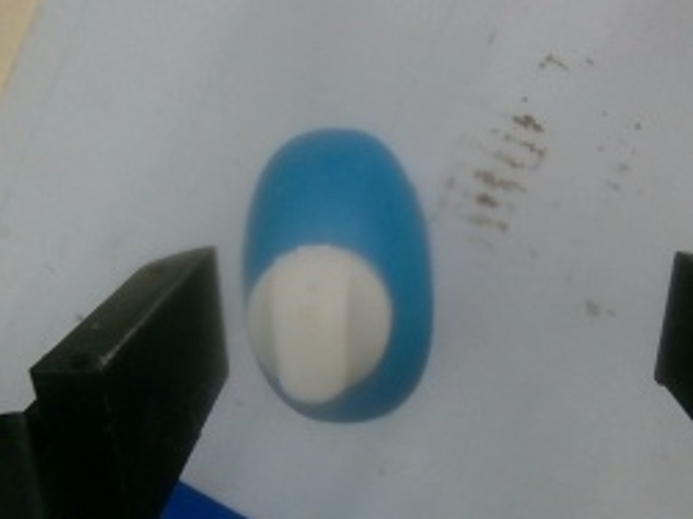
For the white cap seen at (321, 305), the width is 33 mm.
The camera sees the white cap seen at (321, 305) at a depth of 130 mm.
